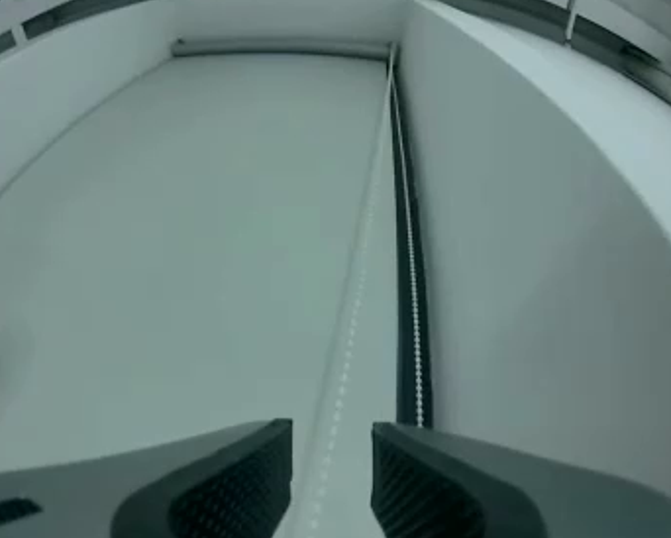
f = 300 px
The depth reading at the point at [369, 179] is 45.1 centimetres.
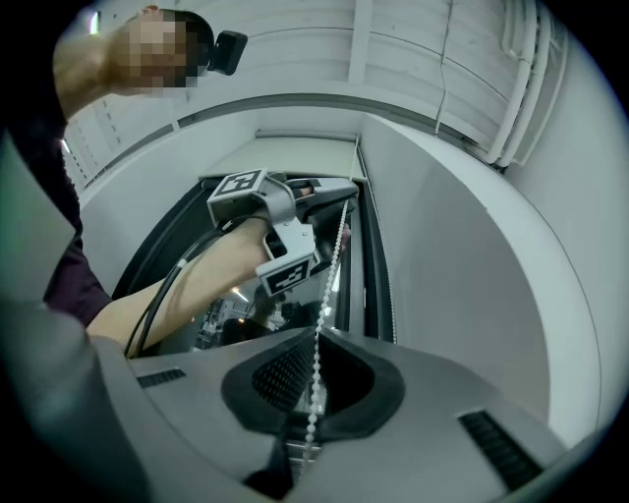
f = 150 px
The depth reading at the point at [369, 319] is 28.6 centimetres.
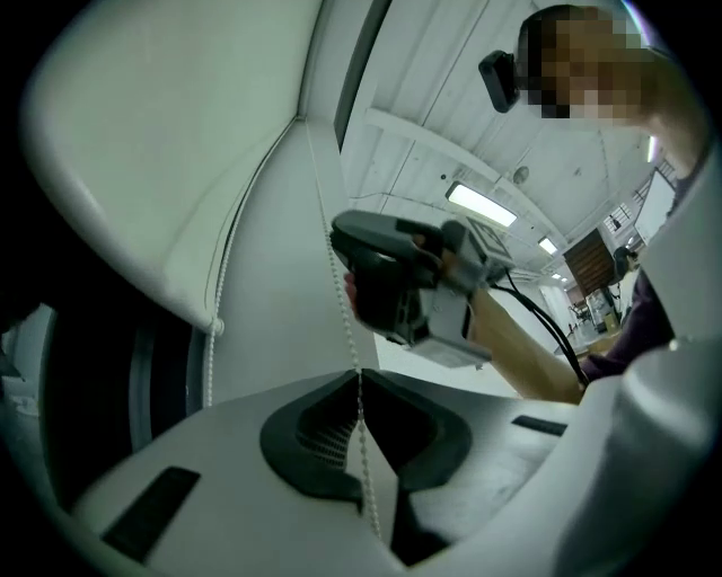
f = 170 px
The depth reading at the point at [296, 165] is 44.5 centimetres.
